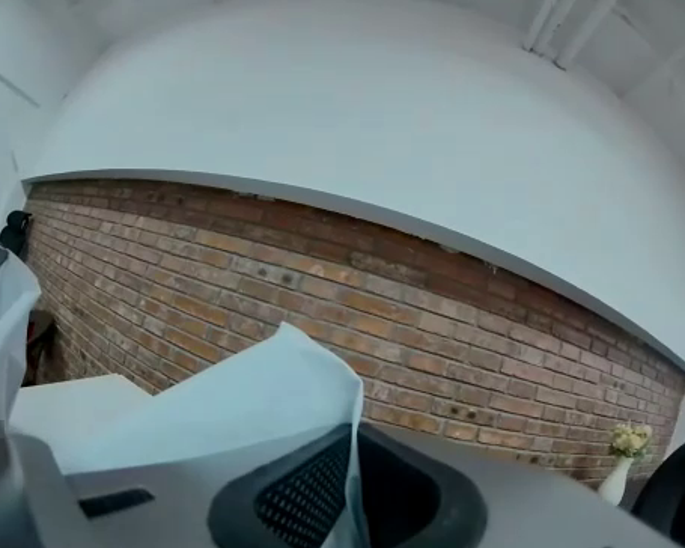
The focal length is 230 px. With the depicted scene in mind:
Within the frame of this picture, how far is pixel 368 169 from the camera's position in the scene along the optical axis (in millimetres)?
583

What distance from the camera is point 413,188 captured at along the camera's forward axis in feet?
1.846

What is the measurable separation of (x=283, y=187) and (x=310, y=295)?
12.25 inches

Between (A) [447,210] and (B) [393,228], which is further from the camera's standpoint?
(B) [393,228]

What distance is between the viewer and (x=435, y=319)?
2.020ft

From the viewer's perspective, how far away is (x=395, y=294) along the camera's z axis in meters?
0.641

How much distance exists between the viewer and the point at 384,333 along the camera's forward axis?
617 millimetres

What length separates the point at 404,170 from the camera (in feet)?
1.892

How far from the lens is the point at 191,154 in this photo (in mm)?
648

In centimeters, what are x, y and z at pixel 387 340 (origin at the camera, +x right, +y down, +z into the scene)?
(12.7, 18.8, 61.2)

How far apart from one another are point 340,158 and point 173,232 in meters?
0.644

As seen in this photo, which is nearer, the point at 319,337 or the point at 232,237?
the point at 319,337

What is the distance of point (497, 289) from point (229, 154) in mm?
916

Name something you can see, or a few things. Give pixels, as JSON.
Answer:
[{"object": "cloth", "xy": [273, 405]}]

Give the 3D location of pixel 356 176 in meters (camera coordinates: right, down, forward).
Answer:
(0.033, -0.253, 0.580)

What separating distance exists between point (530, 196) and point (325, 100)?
685 mm

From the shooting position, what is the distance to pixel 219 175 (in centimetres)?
62.5

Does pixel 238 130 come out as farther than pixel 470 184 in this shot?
Yes
